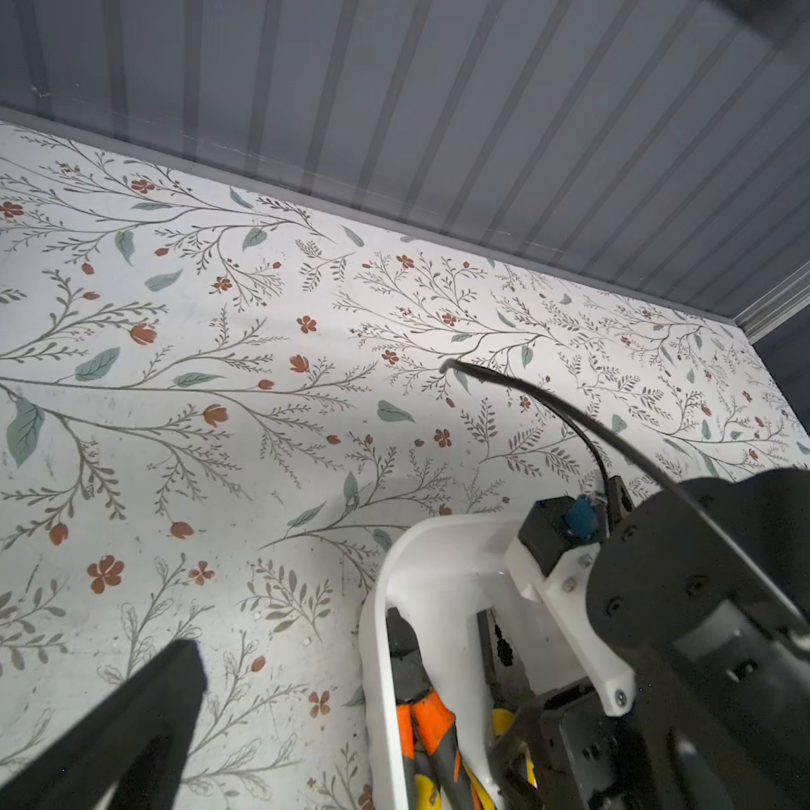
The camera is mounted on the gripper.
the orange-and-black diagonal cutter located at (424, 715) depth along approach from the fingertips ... 0.076 meters
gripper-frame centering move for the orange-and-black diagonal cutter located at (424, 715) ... 0.004 meters right, then 0.146 meters down
